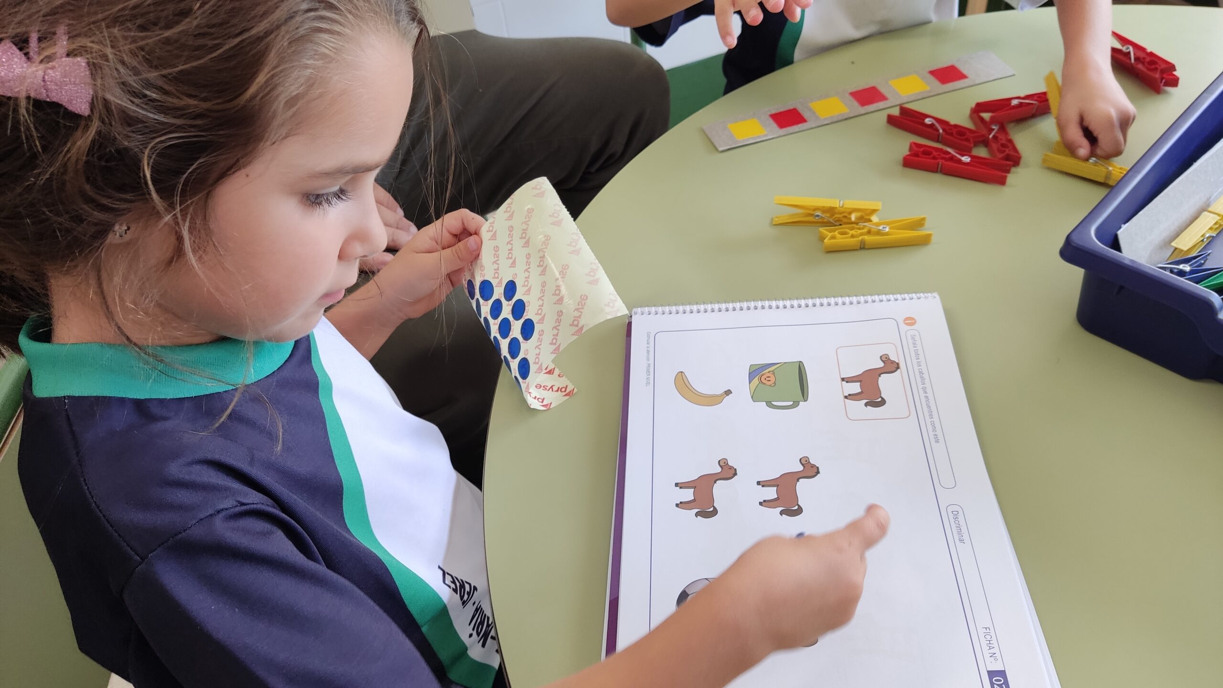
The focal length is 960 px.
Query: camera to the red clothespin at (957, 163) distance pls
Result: 677 mm
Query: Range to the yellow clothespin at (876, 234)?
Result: 640 mm
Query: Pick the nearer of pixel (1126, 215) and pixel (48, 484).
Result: Pixel (48, 484)
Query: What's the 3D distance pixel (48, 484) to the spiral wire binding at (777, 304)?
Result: 418 mm
